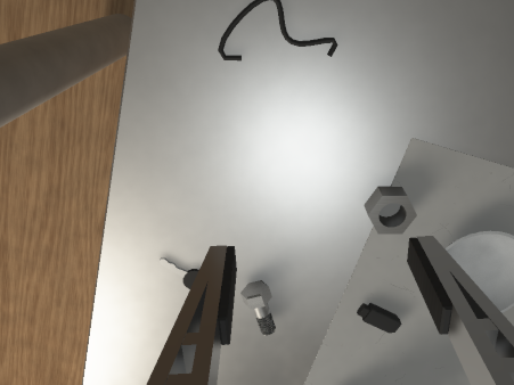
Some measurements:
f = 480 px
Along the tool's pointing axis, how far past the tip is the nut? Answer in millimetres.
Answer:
about 281 millimeters
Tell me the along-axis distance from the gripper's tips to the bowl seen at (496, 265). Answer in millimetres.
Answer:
about 283 millimeters
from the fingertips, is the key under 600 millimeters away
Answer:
yep
